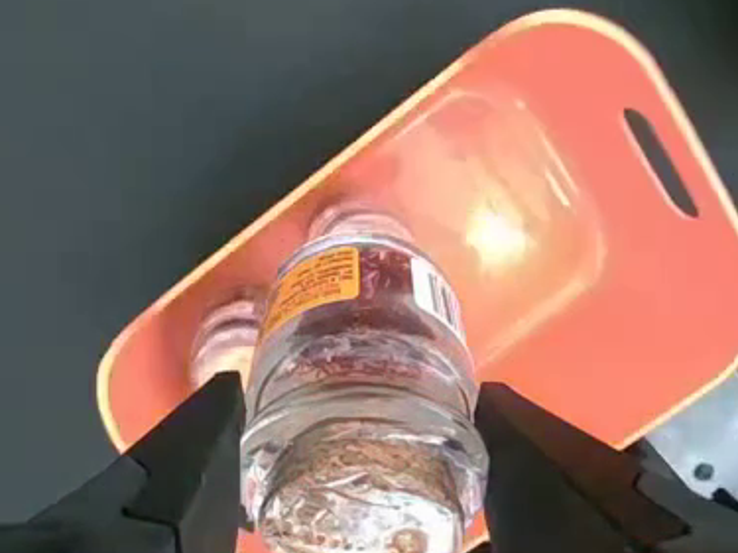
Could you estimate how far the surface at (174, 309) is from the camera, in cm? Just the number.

23.2

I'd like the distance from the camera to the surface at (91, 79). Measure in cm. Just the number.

23.7

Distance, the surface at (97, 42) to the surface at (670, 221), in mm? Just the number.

220

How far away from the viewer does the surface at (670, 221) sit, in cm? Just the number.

23.6

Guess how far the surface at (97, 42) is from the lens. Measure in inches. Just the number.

9.2

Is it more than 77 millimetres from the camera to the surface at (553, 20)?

yep

